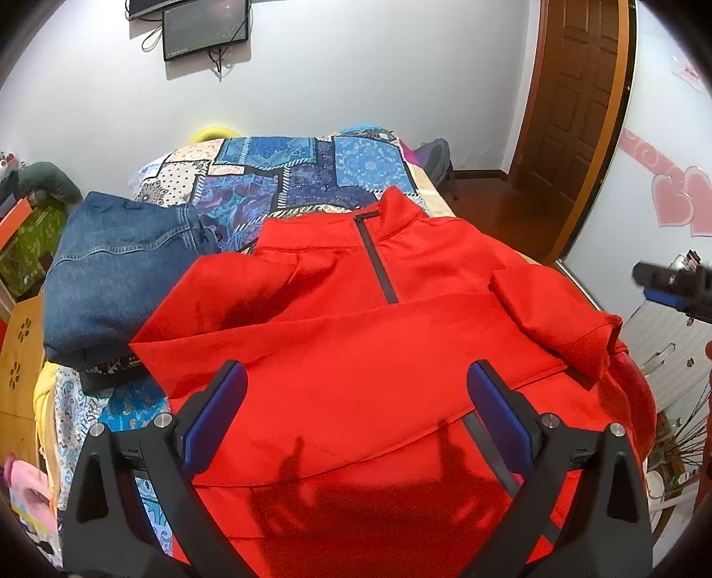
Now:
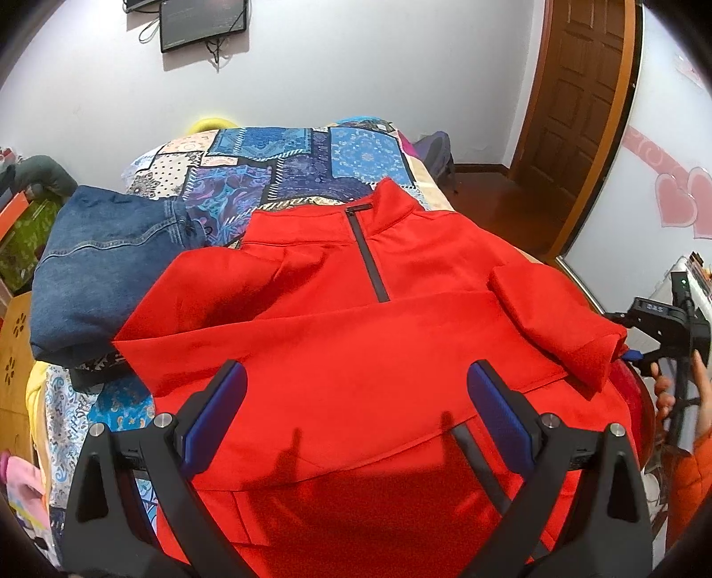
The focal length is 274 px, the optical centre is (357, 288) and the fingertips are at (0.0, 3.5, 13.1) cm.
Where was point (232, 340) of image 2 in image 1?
[250, 341]
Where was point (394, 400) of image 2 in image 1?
[404, 395]
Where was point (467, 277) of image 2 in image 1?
[471, 279]
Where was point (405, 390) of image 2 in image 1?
[413, 385]
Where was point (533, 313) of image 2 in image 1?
[533, 312]
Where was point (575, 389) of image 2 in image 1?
[575, 380]
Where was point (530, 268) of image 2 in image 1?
[530, 270]
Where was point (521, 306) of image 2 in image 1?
[521, 306]
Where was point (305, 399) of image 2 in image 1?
[320, 395]
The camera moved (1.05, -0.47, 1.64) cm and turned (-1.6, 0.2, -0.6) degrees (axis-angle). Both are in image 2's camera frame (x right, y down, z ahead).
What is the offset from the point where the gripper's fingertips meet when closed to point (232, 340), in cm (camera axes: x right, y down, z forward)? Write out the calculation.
Same point in image 1: (250, 341)
Lens distortion: too large to triangulate
Estimated depth ≈ 22.9 cm
Right of the camera ≈ -11.5 cm
Down from the camera ≈ 4.8 cm
From the fingertips = (right, down, depth) − fingertips = (-11.5, 4.8, 22.9) − (0.0, 3.5, 13.1) = (-11.5, 1.3, 9.8) cm
Between the fingers? no
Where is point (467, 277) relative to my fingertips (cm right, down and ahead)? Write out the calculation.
Same point in image 1: (471, 279)
Lens distortion: small
Without the rotation = (471, 279) rotated by (1.6, -0.2, 0.6) degrees = (470, 273)
Shift in y = 273 − 277 = -4 px, too small to triangulate
Estimated depth ≈ 27.1 cm
Right of the camera ≈ 11.5 cm
Down from the camera ≈ -1.2 cm
From the fingertips = (right, down, depth) − fingertips = (11.5, -1.2, 27.1) − (0.0, 3.5, 13.1) = (11.5, -4.7, 14.0) cm
Between the fingers? no
